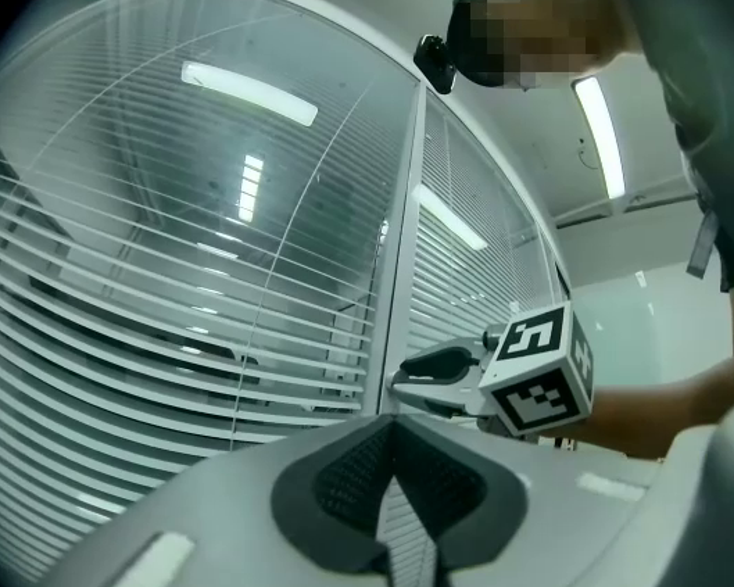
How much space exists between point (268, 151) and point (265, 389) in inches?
12.81

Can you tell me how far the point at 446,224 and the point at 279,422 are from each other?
0.517m

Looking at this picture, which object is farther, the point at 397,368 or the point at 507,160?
the point at 507,160

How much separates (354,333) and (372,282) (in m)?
0.088

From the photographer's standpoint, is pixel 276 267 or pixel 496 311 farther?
pixel 496 311

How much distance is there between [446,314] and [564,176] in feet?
10.869

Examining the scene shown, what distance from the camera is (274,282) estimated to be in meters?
0.245

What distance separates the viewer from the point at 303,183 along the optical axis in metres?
0.301

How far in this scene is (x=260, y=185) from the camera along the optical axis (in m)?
0.263

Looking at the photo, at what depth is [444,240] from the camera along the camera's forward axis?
0.463 m

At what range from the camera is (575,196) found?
206.5cm

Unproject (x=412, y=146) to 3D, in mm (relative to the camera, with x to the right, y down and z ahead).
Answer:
(102, -367, 461)

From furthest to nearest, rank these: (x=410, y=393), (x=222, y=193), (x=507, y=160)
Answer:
1. (x=507, y=160)
2. (x=222, y=193)
3. (x=410, y=393)

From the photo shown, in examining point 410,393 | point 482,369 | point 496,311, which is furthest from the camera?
point 496,311

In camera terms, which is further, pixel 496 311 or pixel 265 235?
pixel 496 311

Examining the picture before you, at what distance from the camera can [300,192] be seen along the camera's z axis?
0.967ft

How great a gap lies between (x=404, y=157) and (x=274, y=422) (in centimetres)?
56.5

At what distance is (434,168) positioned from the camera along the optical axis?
0.551m

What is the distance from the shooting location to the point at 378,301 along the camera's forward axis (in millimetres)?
313

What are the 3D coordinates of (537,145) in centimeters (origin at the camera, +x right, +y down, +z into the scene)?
(194.4, -186.8, 176.4)

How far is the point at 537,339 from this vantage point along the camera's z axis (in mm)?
115

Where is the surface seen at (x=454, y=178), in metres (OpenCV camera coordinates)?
(0.271, -0.382, 0.606)

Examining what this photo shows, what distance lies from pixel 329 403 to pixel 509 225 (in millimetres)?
1030
